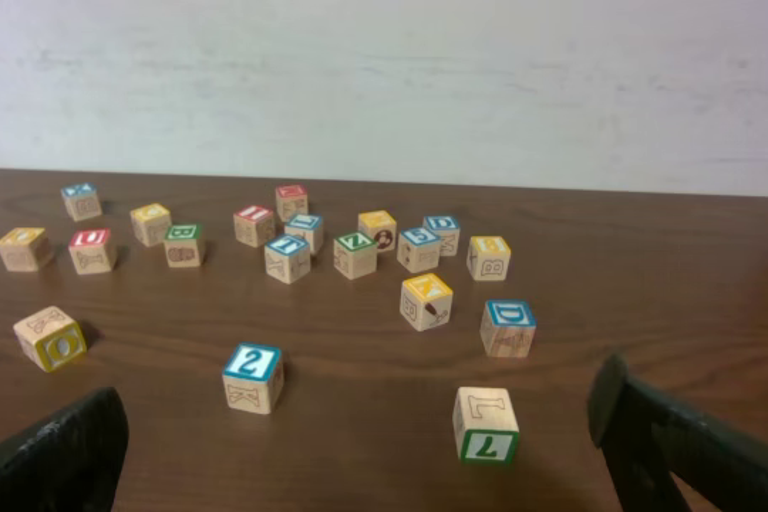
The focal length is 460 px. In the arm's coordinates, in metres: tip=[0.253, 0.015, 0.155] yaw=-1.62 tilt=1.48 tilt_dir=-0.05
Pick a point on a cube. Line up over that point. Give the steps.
Cube: at (427, 296)
Going straight down, the gripper lands: below the image
Error right in the image: about 0.058 m
Error up in the image: about 0.226 m
Image right, in the arm's axes = (cos(yaw), sin(yaw)) = (cos(-1.62), sin(-1.62)) = (-0.049, -0.999)
Image up, in the arm's axes = (-sin(yaw), cos(yaw)) = (0.999, -0.049)
Move = error right * image right + error up * image up = 0.058 * (-0.049, -0.999) + 0.226 * (0.999, -0.049) = (0.223, -0.069) m
Target = tip + move = (0.253, 0.015) + (0.223, -0.069) = (0.476, -0.054) m
Distance to move = sqrt(0.223^2 + (-0.069)^2) = 0.233 m
Lined up before moving (within 0.02 m)? 0.233 >= 0.02, so no
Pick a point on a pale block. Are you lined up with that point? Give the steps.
Pale block: at (489, 249)
Going straight down, the gripper lands: below the image
Error right in the image: about 0.124 m
Error up in the image: about 0.296 m
Image right, in the arm's axes = (cos(yaw), sin(yaw)) = (cos(-1.62), sin(-1.62)) = (-0.049, -0.999)
Image up, in the arm's axes = (-sin(yaw), cos(yaw)) = (0.999, -0.049)
Move = error right * image right + error up * image up = 0.124 * (-0.049, -0.999) + 0.296 * (0.999, -0.049) = (0.290, -0.138) m
Target = tip + move = (0.253, 0.015) + (0.290, -0.138) = (0.543, -0.123) m
Distance to move = sqrt(0.290^2 + (-0.138)^2) = 0.321 m
Lined up (within 0.02 m)? 0.321 >= 0.02, so no
